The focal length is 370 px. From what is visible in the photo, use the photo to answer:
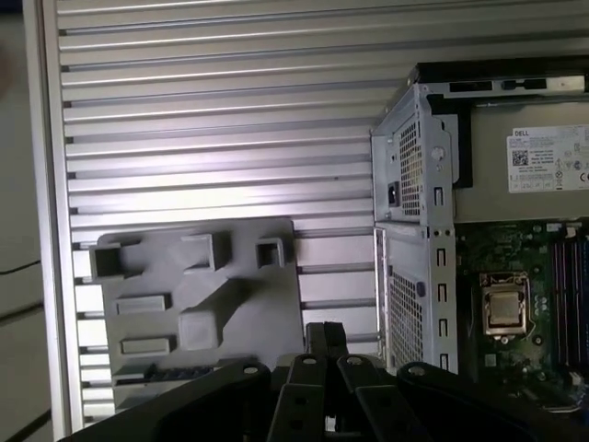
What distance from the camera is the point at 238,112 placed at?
39.7 cm

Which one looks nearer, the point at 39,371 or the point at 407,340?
the point at 407,340

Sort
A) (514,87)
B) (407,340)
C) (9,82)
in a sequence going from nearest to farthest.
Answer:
1. (514,87)
2. (407,340)
3. (9,82)

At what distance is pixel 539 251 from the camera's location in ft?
1.24

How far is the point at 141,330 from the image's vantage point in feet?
1.31

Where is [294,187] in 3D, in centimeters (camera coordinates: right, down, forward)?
(0.0, -4.1, 39.7)

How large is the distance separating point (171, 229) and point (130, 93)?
6.26 inches

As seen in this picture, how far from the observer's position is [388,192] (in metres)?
0.36

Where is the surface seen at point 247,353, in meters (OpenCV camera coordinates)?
(-0.052, 0.140, 0.397)

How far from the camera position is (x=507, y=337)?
37.9 cm

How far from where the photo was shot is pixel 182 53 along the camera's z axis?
1.306 ft

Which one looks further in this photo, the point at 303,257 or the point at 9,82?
the point at 9,82

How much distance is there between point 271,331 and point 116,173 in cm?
24.7

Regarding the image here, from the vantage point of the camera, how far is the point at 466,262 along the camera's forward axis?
382mm

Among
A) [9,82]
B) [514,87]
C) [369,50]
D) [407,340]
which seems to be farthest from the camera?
[9,82]

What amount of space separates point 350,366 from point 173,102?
0.37 metres

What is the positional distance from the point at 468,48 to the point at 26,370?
1572 mm

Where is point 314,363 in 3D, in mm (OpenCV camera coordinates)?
(6, 43, 112)

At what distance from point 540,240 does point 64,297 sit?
0.53m

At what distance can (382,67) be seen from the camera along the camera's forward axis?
38.9 centimetres

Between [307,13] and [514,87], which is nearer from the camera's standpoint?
[514,87]

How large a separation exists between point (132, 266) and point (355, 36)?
1.146ft

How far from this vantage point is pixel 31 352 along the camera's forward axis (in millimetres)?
1243
